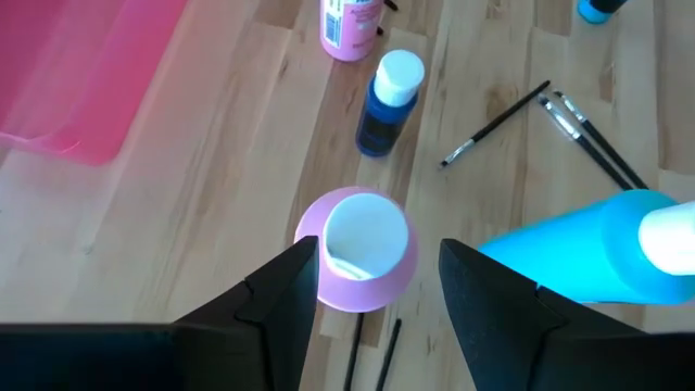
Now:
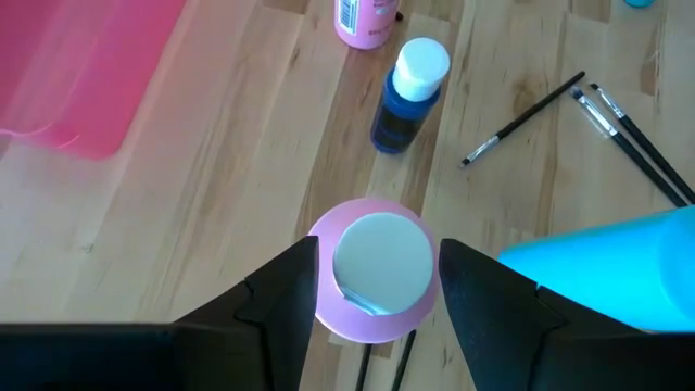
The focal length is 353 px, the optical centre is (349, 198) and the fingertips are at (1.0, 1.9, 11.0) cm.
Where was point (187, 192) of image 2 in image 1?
[183, 194]
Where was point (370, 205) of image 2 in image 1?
[354, 190]
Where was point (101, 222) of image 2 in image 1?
[99, 224]
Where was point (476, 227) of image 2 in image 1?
[455, 224]
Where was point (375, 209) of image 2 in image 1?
[358, 191]
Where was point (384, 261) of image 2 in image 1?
[369, 235]
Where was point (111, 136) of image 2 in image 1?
[110, 142]
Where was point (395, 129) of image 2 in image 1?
[378, 134]
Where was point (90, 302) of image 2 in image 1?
[89, 302]
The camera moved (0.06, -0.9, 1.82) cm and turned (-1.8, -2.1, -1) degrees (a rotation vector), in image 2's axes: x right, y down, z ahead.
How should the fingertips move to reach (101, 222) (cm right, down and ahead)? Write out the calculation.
Match in image 1: (99, 224)
Lens distortion: small
Without the rotation = (99, 224) rotated by (1.8, 2.1, 1) degrees = (118, 208)
Shift in x = 118 − 101 = 17 px
Pixels from centre = 118 − 349 = -231 px
Depth = (focal length × move right − pixels from centre × move ahead) / shift = (353 × 0.06 − (-231) × 1.82) / 17 = (21.18 − (-420.42)) / 17 = 441.6 / 17 = 26.0 cm
Right of the camera ≈ -18.5 cm
Down from the camera ≈ 1.7 cm
Offset = (right, down, depth) − fingertips = (-18.5, 1.7, 26.0) − (1.0, 1.9, 11.0) = (-19.5, -0.2, 15.0) cm
Between the fingers? no
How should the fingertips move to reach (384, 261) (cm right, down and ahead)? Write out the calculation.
Match in image 1: (369, 235)
Lens distortion: small
Without the rotation = (369, 235) rotated by (1.8, 2.1, 1) degrees = (381, 224)
Shift in y = 224 − 261 = -37 px
Pixels from centre = 224 − 198 = 26 px
Depth = (focal length × move down − pixels from centre × move ahead) / shift = (353 × (-0.9) − 26 × 1.82) / (-37) = (-317.7 − 47.32) / (-37) = -365.02 / (-37) = 9.9 cm
Right of the camera = (x − centre x) × depth / focal length = (384 − 349) × 9.9 / 353 = 1.0 cm
Down from the camera = (y − centre y) × depth / focal length = (261 − 198) × 9.9 / 353 = 1.8 cm
Offset = (right, down, depth) − fingertips = (1.0, 1.8, 9.9) − (1.0, 1.9, 11.0) = (0.0, -0.1, -1.1) cm
Between the fingers? yes
